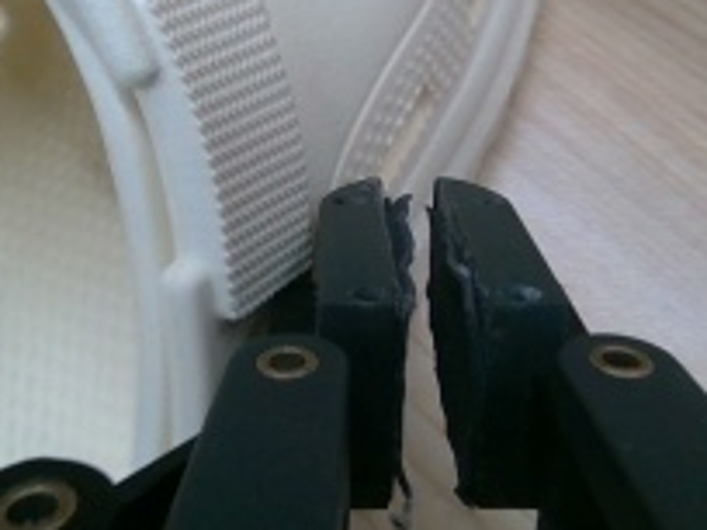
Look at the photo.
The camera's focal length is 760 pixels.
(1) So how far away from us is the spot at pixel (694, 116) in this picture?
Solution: I'd estimate 15.2 cm.
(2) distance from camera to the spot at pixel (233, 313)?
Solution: Roughly 8.7 cm.
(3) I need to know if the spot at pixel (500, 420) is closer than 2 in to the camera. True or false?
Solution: False
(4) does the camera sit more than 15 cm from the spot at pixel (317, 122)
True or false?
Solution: False
